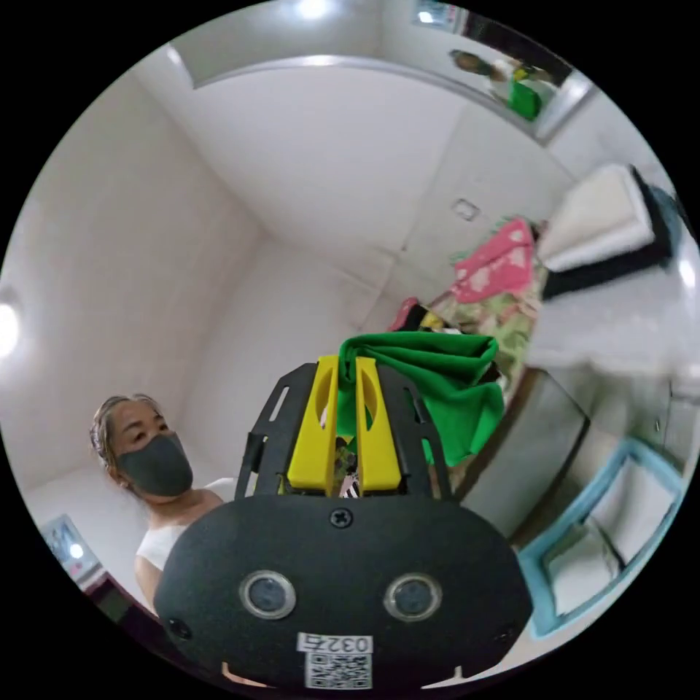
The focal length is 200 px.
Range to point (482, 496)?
Estimated at 42.4 centimetres.
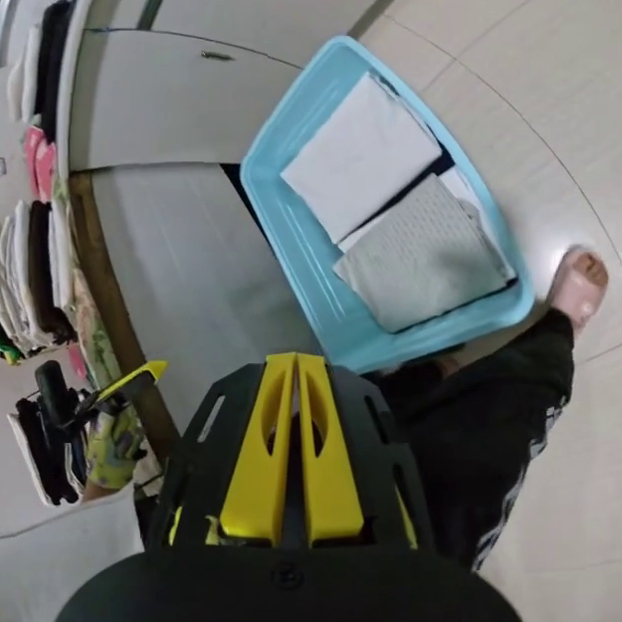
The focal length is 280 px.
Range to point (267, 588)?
Estimated at 3.4 centimetres.
